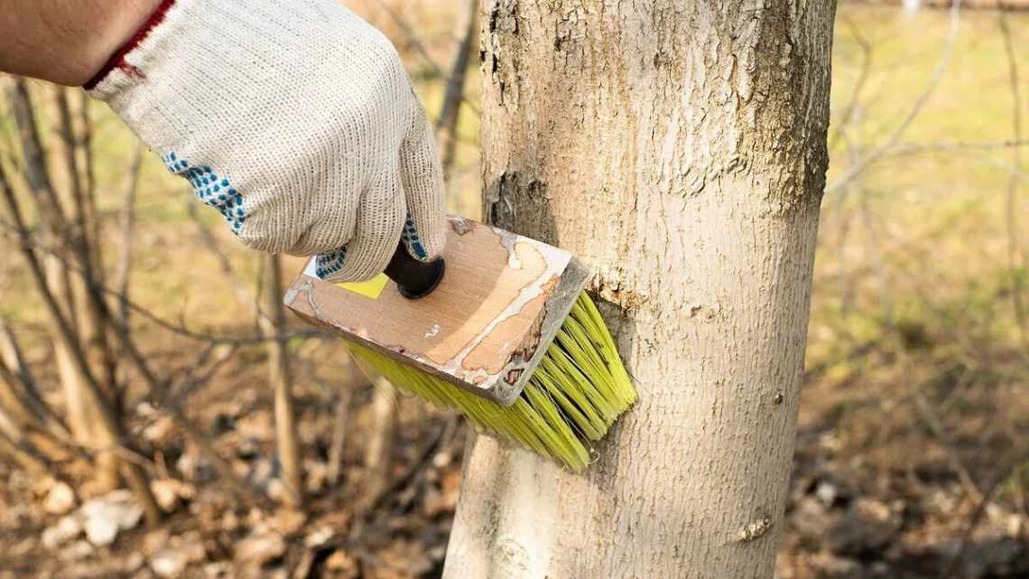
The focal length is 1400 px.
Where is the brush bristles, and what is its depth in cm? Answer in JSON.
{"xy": [549, 393], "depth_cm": 61.8}
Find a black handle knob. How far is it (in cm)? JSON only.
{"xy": [413, 273], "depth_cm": 61.3}
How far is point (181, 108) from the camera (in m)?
0.54
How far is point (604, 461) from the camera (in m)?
0.62
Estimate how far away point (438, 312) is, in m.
0.62
